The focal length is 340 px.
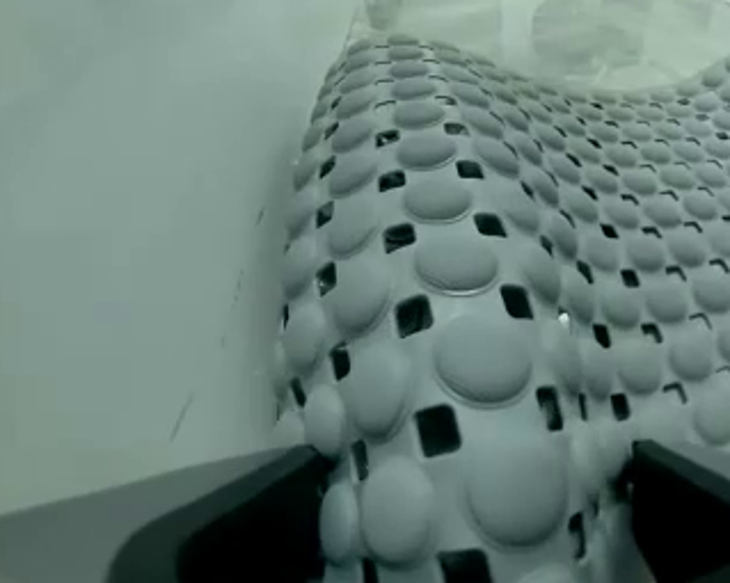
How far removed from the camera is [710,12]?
309mm

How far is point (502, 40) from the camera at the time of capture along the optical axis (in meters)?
0.317

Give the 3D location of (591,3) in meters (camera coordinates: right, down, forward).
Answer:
(0.336, -0.482, 0.370)

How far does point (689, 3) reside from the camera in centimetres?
34.5

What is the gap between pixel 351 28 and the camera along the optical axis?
0.470 metres

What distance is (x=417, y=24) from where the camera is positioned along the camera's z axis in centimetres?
40.5

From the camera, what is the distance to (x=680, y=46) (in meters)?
0.246

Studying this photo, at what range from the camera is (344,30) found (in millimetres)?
445

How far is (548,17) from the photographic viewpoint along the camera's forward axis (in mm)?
346

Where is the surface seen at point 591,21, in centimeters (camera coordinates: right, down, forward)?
(28.4, -37.7, 32.0)

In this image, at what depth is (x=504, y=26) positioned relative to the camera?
34.2 centimetres
